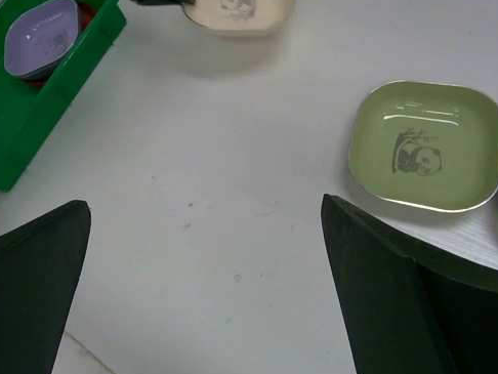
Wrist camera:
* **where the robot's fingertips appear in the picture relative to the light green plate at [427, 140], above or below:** below
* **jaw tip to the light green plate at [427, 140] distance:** 373 millimetres
